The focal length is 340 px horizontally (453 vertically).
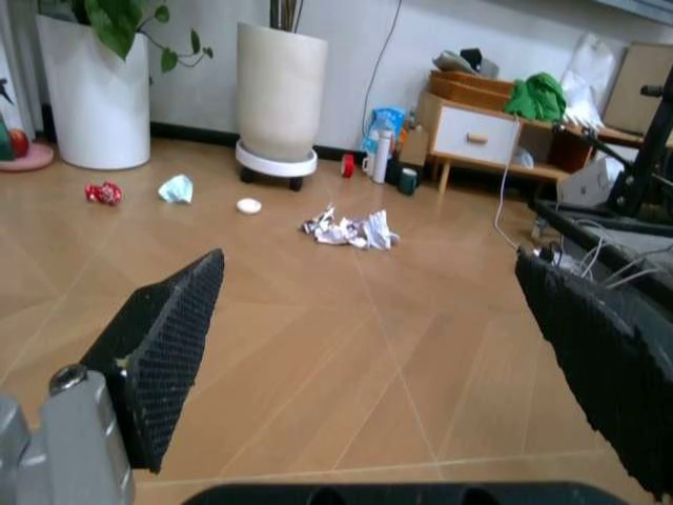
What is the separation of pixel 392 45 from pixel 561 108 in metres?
0.983

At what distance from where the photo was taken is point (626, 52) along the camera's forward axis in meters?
2.172

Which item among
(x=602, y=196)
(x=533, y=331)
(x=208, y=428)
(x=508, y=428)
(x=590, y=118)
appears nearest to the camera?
(x=208, y=428)

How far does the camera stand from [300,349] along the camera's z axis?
0.811m

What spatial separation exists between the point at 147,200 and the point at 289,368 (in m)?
0.842

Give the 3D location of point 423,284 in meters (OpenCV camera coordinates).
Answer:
(0.300, 0.075, 1.140)

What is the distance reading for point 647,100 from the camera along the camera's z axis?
6.917 ft

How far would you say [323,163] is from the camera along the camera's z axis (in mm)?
1991

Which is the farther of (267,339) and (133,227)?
(133,227)

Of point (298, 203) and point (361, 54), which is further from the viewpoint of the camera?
point (361, 54)

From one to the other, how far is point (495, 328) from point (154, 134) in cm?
180.3

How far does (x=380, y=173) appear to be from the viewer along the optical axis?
1863mm

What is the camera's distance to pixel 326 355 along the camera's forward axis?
0.814 meters

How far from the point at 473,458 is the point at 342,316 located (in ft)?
1.346

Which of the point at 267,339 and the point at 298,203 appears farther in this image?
the point at 298,203

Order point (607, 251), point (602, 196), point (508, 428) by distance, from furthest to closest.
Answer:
point (602, 196) > point (607, 251) > point (508, 428)

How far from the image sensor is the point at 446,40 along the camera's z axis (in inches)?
76.83

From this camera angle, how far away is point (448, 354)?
0.896 meters

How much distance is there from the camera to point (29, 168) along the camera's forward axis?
4.155 feet

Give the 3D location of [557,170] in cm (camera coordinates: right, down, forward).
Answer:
(135.0, -37.9, 202.3)

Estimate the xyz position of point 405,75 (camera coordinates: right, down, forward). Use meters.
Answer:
(0.417, -0.789, 1.976)

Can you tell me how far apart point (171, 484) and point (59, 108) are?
51.94 inches

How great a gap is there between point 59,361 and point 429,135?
67.98 inches
